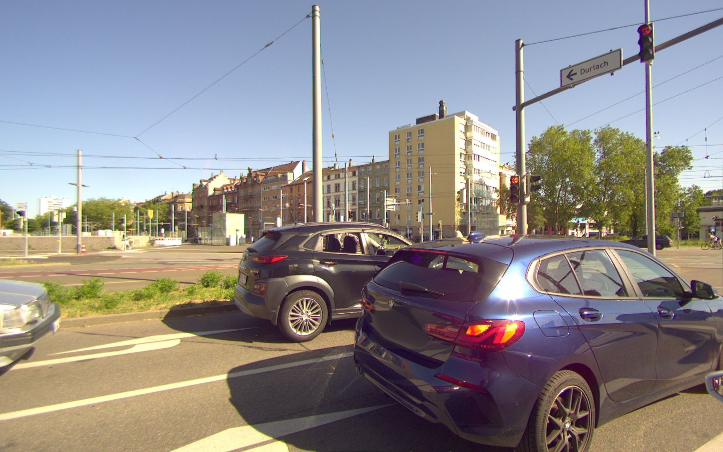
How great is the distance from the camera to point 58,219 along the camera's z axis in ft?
90.9

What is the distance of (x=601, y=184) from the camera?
64.2 meters

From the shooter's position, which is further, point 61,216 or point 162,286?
point 61,216

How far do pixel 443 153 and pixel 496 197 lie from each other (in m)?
12.6

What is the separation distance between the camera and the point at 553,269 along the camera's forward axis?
3.14 metres

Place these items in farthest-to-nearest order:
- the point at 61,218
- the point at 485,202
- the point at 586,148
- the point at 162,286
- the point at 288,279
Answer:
the point at 485,202
the point at 586,148
the point at 61,218
the point at 162,286
the point at 288,279

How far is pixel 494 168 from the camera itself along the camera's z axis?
79567 millimetres

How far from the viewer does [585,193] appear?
203ft

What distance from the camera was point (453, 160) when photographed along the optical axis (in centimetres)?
6902

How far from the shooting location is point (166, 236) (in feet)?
169

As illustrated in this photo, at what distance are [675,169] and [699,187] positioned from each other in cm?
463

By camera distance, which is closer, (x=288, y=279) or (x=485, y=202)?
(x=288, y=279)

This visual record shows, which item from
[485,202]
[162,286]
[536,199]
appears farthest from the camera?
[485,202]

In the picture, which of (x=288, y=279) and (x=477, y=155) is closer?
(x=288, y=279)

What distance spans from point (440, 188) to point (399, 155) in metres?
12.1

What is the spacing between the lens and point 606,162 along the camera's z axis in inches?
2406

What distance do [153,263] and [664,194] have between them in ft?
251

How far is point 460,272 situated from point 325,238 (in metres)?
3.96

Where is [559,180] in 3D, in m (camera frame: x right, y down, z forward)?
(33.59, -8.00, 63.74)

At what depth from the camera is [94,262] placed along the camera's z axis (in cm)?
1731

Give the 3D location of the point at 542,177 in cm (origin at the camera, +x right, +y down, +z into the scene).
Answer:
(3257, -890, 6784)

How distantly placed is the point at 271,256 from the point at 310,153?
17.6 ft

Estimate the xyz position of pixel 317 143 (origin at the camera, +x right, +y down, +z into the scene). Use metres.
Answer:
(-1.23, -2.15, 9.74)
